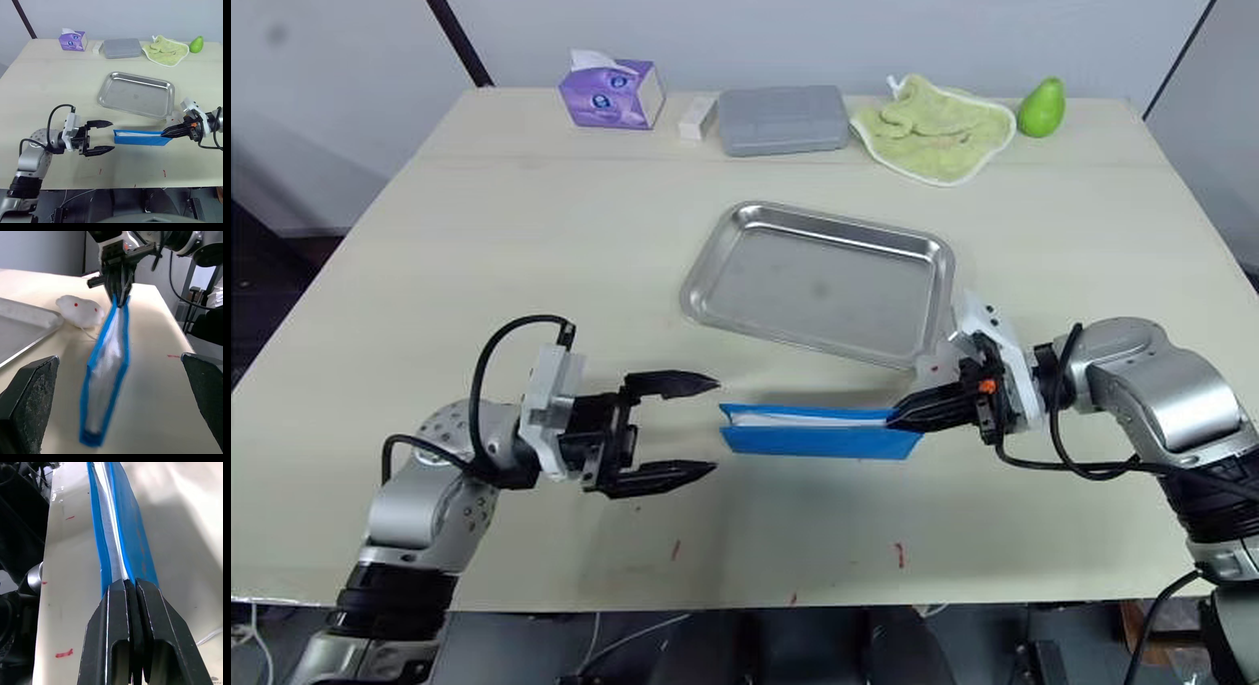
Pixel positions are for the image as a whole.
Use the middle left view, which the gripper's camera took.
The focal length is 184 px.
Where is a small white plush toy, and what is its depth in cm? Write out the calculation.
Position in the image: (79, 310)
Edge pixels: (74, 325), (83, 298)
Size in the image = √((83 - 74)² + (325 - 298)²) = 28 px
Physical size ≈ 4.9 cm
Depth = focal length × physical size / size in the image = 184 × 4.9 / 28 = 32.2 cm
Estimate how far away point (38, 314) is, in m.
0.336
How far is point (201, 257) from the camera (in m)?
0.322
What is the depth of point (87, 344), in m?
0.283
